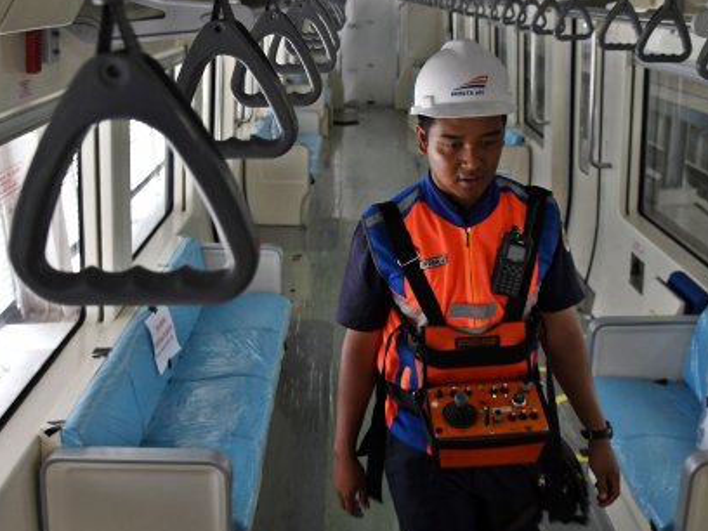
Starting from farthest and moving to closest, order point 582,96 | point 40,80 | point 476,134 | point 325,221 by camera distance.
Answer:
point 325,221
point 582,96
point 40,80
point 476,134

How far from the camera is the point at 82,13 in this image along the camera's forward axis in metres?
3.45

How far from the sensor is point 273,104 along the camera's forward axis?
1.67m

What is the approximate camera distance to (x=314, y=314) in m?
7.26

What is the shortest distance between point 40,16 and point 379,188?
29.7 ft

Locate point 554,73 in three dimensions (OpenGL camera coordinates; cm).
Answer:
(172, 165, -810)

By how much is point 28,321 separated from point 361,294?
2258 mm

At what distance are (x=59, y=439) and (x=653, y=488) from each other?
92.4 inches

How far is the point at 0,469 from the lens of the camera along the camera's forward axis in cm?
322

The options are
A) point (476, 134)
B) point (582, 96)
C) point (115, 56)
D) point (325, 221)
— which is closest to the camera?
point (115, 56)

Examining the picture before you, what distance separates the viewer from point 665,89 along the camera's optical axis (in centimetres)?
594

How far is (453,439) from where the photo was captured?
2518 mm

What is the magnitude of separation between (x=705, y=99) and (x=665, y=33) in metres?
0.42

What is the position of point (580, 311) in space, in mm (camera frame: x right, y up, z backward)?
(1756, -356, -7351)

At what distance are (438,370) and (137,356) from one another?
2.14 m

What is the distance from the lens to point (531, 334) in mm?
2730

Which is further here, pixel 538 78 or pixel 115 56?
pixel 538 78

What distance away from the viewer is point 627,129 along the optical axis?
6368 mm

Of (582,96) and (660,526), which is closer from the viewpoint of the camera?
(660,526)

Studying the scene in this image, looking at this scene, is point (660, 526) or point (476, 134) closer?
point (476, 134)

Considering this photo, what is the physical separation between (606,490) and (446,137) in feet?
3.83

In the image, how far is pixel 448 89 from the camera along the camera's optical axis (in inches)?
105

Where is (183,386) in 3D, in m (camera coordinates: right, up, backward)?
(-0.86, -0.61, -4.84)
